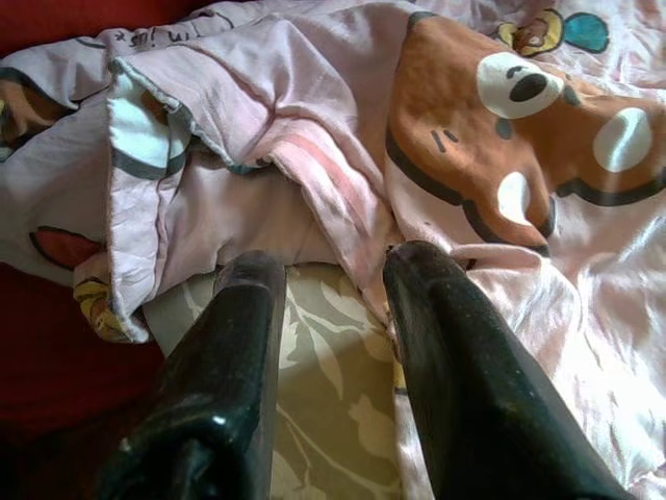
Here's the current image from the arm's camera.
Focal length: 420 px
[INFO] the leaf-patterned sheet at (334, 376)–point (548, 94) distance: 23.5cm
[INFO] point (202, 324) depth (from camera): 6.9cm
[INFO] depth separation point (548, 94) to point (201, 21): 7.5cm
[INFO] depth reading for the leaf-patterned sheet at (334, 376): 28.1cm
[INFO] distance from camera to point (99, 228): 31.8cm
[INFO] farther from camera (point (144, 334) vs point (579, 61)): point (579, 61)
